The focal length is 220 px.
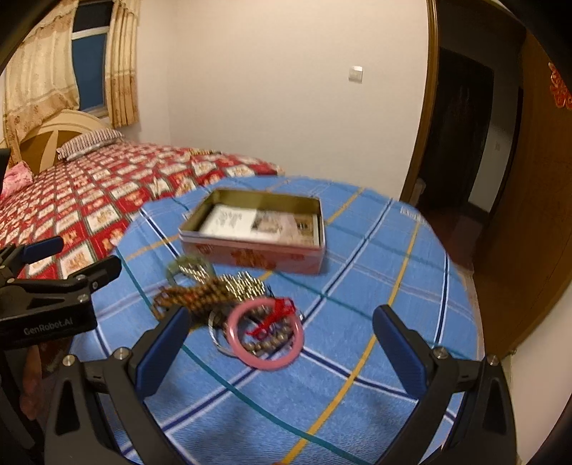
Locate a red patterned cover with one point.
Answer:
[89,204]

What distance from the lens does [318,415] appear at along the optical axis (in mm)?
140

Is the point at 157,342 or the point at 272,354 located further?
the point at 272,354

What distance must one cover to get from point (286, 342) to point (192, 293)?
108 mm

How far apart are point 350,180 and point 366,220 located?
1090mm

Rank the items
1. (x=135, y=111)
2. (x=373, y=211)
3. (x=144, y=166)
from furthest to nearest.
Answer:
(x=135, y=111) → (x=144, y=166) → (x=373, y=211)

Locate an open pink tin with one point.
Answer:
(254, 236)

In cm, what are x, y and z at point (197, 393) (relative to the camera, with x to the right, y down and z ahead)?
(-7.1, 12.9, 14.7)

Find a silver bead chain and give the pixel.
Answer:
(243, 284)

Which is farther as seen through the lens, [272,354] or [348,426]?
[272,354]

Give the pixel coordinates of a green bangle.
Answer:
[190,267]

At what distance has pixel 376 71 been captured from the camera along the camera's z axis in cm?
89.7

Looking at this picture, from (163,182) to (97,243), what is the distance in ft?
0.797

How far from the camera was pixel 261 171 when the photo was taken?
2.117ft

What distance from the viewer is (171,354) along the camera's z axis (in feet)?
0.268

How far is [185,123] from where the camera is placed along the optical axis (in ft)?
6.100

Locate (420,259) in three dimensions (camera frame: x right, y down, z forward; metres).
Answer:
(0.236, 0.025, 0.310)

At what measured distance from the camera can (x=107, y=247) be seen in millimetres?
316

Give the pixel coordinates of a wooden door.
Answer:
(536, 215)

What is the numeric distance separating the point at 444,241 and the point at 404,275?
1.886 m

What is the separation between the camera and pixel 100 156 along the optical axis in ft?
3.124

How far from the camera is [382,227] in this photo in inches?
15.10

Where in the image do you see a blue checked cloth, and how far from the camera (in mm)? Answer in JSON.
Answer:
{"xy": [375, 286], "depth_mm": 270}
